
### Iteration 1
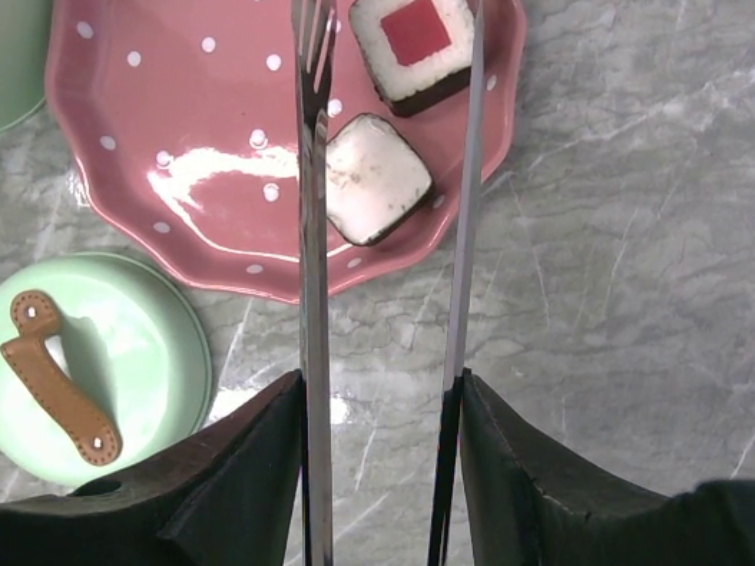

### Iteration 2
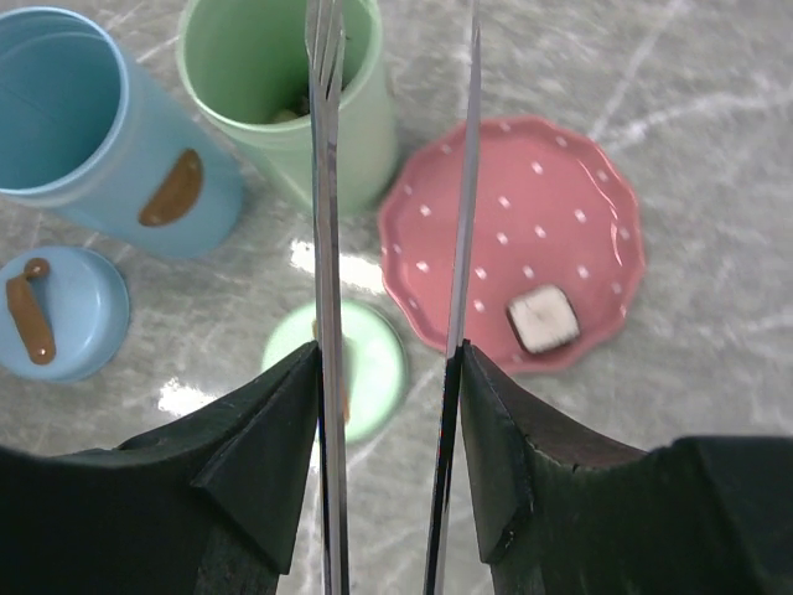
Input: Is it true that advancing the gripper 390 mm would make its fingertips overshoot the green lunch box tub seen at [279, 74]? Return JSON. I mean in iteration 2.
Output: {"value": true}
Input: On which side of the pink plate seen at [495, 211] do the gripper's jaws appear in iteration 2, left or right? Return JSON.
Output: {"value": "left"}
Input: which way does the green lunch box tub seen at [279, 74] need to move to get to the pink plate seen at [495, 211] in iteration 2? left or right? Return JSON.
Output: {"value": "right"}
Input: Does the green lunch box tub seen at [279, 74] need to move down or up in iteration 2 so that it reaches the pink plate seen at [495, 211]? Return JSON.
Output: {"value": "down"}
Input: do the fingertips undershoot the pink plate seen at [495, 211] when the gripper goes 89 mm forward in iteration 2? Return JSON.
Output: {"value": true}
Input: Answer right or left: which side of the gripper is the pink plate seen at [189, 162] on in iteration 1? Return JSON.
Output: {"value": "left"}
